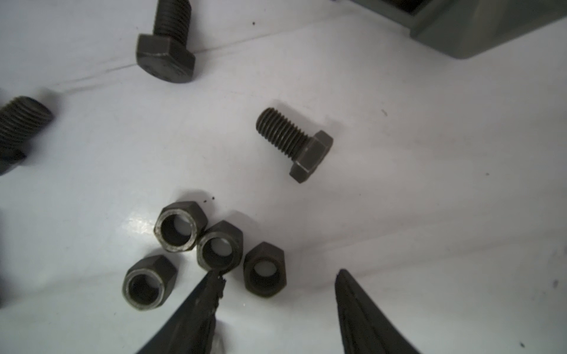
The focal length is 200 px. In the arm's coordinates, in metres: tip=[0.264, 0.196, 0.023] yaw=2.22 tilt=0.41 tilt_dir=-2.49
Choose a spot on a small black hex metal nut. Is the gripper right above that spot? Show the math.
Small black hex metal nut: at (211, 261)
Going straight down, the gripper lands at: (273, 276)
Offset right in the image ≈ -0.032 m
Offset up in the image ≈ 0.006 m
Image right, in the arm's axes = (cos(yaw), sin(yaw)) = (cos(2.22), sin(2.22)) = (-0.605, 0.797)
Image up, in the arm's axes = (-sin(yaw), cos(yaw)) = (-0.797, -0.605)
Move = offset right × image right + offset up × image up = -0.032 × (-0.605, 0.797) + 0.006 × (-0.797, -0.605) = (0.015, -0.029) m
Goal = tip + move = (0.264, 0.196) + (0.015, -0.029) = (0.279, 0.167) m
Length of the move = √(0.015² + (-0.029)²) = 0.033 m
Lined up (within 0.02 m)? 0.033 ≥ 0.02, so no
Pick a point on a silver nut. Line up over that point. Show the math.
Silver nut: at (176, 241)
Going straight down, the gripper lands at: (273, 276)
Offset right in the image ≈ -0.049 m
Offset up in the image ≈ 0.015 m
Image right, in the arm's axes = (cos(yaw), sin(yaw)) = (cos(2.22), sin(2.22)) = (-0.605, 0.797)
Image up, in the arm's axes = (-sin(yaw), cos(yaw)) = (-0.797, -0.605)
Move = offset right × image right + offset up × image up = -0.049 × (-0.605, 0.797) + 0.015 × (-0.797, -0.605) = (0.018, -0.048) m
Goal = tip + move = (0.264, 0.196) + (0.018, -0.048) = (0.282, 0.148) m
Length of the move = √(0.018² + (-0.048)²) = 0.051 m
Lined up before moving (within 0.02 m)? 0.051 ≥ 0.02, so no
